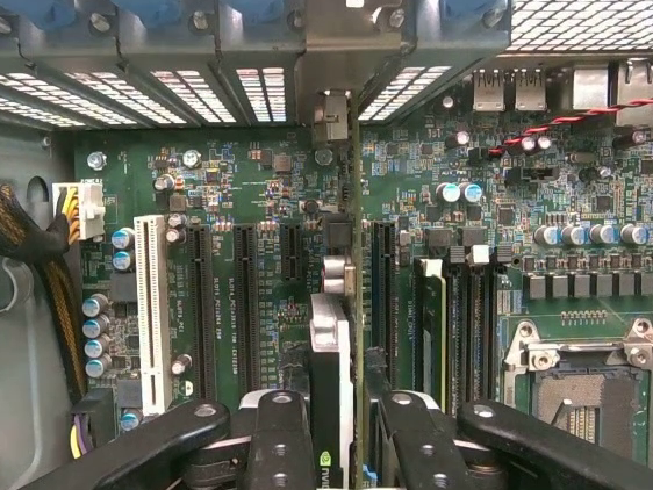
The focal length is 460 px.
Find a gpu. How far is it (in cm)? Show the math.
Position in the image: (330, 373)
Opposite edges: (310, 390), (352, 389)
Span in pixels = sqrt((352 - 310)**2 + (390 - 389)**2) = 42 px
Real span ~ 1.2 cm
Depth = focal length * real span / span in pixels = 460 * 1.2 / 42 = 13.1 cm
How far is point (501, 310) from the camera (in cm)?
21.1
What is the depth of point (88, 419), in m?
0.186
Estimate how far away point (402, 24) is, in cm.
9.6
